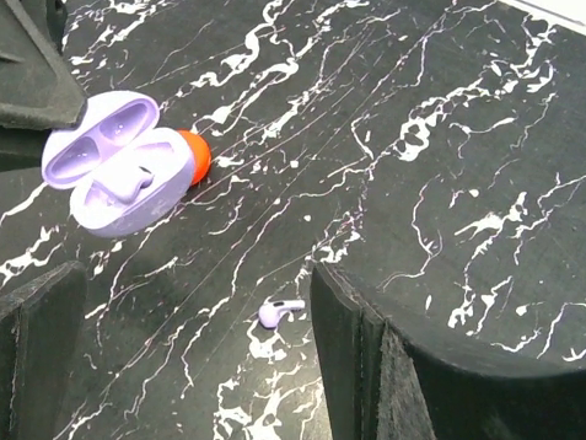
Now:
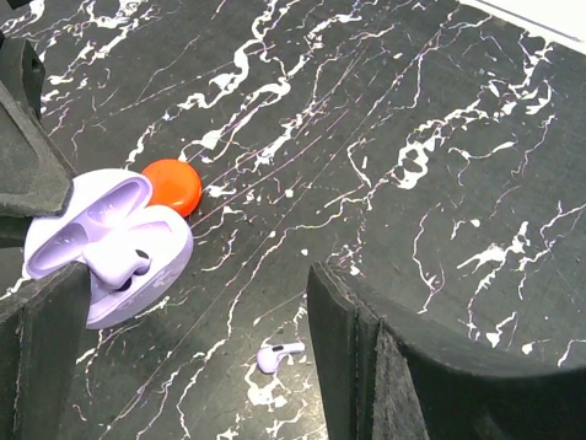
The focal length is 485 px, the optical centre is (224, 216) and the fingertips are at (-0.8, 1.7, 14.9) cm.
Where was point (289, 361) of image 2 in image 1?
[289, 318]
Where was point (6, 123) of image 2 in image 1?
[30, 48]
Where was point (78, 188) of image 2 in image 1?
[91, 106]
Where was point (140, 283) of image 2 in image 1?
[144, 195]
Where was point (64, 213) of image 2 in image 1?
[78, 126]
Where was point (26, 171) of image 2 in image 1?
[46, 89]
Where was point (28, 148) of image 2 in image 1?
[49, 69]
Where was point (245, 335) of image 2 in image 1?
[248, 293]
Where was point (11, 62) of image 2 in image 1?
[36, 1]
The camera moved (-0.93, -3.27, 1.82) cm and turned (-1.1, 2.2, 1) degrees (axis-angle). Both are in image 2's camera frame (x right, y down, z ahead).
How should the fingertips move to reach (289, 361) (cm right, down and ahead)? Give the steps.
Same point in image 1: (289, 318)
Lens distortion: small
With the camera's turn undone = (289, 318) rotated by (1.1, -2.2, -1) degrees = (272, 307)
Shift in y = 307 - 361 = -54 px
Pixels from centre = 307 - 216 = 91 px
Depth = (focal length * move down - pixels from centre * move ahead) / shift = (485 * (-3.27) - 91 * 1.82) / (-54) = (-1585.95 - 165.62) / (-54) = -1751.57 / (-54) = 32.4 cm
Right of the camera = (x - centre x) * depth / focal length = (289 - 224) * 32.4 / 485 = 4.3 cm
Down from the camera = (y - centre y) * depth / focal length = (361 - 216) * 32.4 / 485 = 9.7 cm
Offset = (right, down, depth) - fingertips = (4.3, 9.7, 32.4) - (-0.8, 1.7, 14.9) = (5.1, 8.0, 17.5) cm
Between the fingers? no
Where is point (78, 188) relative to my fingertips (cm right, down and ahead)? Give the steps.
Same point in image 1: (91, 106)
Lens distortion: small
With the camera's turn undone = (91, 106) rotated by (1.1, -2.2, -1) degrees = (68, 97)
Shift in y = 97 - 188 = -91 px
Pixels from centre = 97 - 216 = -119 px
Depth = (focal length * move down - pixels from centre * move ahead) / shift = (485 * (-3.27) - (-119) * 1.82) / (-91) = (-1585.95 - (-216.58)) / (-91) = -1369.37 / (-91) = 15.0 cm
Right of the camera = (x - centre x) * depth / focal length = (78 - 224) * 15.0 / 485 = -4.5 cm
Down from the camera = (y - centre y) * depth / focal length = (188 - 216) * 15.0 / 485 = -0.9 cm
Offset = (right, down, depth) - fingertips = (-4.5, -0.9, 15.0) - (-0.8, 1.7, 14.9) = (-3.7, -2.6, 0.1) cm
Between the fingers? no
